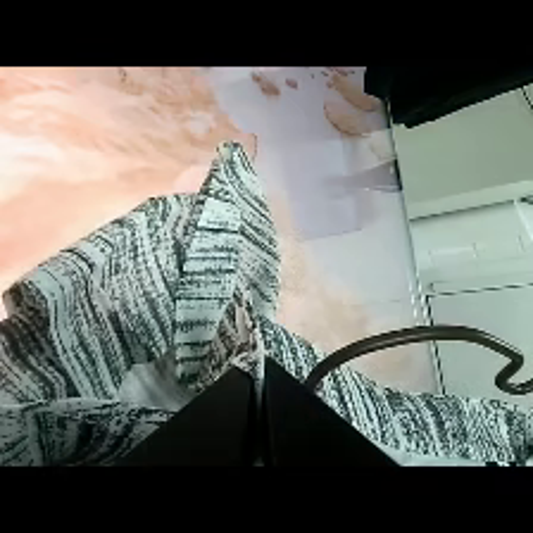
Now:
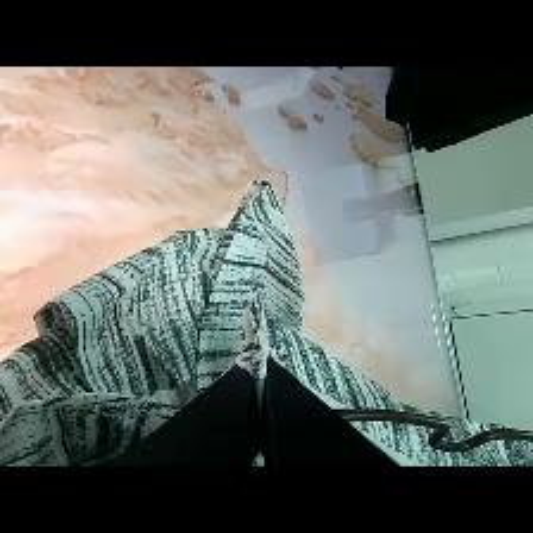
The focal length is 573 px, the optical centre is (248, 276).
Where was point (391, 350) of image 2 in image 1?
[370, 328]
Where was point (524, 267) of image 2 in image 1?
[500, 245]
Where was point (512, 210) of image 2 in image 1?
[489, 188]
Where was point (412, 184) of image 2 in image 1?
[391, 160]
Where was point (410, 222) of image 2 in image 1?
[389, 199]
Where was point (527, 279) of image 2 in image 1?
[502, 257]
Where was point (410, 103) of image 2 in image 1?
[389, 76]
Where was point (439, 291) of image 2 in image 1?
[417, 269]
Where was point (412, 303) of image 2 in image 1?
[391, 280]
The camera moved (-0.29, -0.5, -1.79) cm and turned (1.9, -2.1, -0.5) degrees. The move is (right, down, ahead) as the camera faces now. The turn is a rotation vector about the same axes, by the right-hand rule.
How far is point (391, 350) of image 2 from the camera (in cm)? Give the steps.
In image 1: (370, 328)
Lens distortion: small
With the camera's turn undone = (370, 328) rotated by (-1.9, 2.1, 0.5) degrees = (392, 349)
Shift in x = 392 - 391 = 1 px, too small to triangulate
Depth by eye: about 77.3 cm
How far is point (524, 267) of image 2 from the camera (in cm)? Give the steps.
In image 1: (500, 245)
Lens distortion: small
With the camera's turn undone = (500, 245) rotated by (-1.9, 2.1, 0.5) degrees = (525, 266)
Shift in x = 525 - 524 = 1 px, too small to triangulate
Depth by eye: about 225.1 cm
